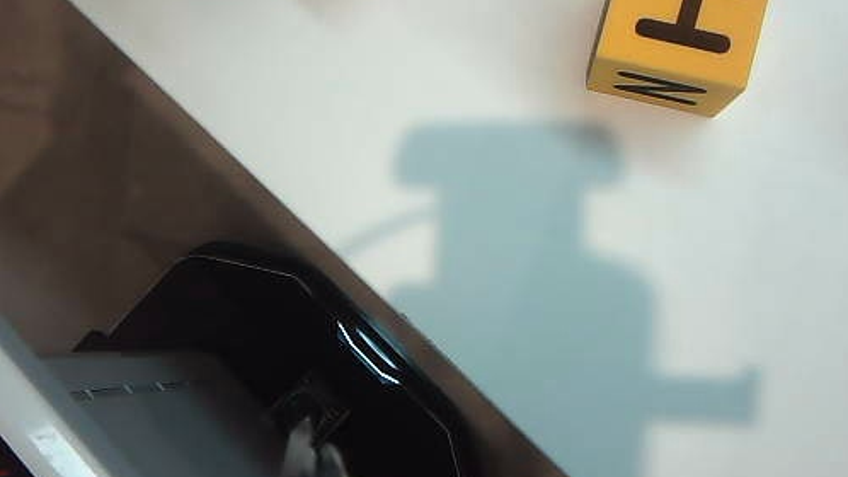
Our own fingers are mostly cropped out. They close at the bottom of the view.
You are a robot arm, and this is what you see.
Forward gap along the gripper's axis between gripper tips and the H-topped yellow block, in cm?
18.5 centimetres along the approach axis.
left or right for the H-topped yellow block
From what I can see, right.
